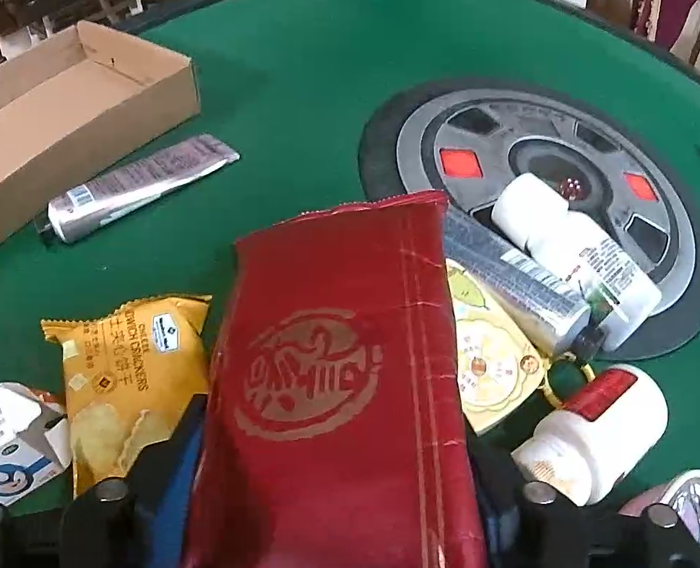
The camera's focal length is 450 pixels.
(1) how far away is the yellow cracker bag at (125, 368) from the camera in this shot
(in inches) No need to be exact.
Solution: 5 in.
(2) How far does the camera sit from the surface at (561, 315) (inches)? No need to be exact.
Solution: 6 in.
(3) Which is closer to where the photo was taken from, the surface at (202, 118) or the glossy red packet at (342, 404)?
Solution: The glossy red packet at (342, 404).
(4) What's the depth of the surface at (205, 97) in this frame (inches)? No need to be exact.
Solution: 11 in.
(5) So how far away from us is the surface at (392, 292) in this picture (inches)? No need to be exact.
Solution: 5 in.
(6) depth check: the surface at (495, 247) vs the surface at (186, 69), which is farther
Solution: The surface at (186, 69).
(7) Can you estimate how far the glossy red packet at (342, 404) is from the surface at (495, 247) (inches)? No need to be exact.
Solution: 4 in.
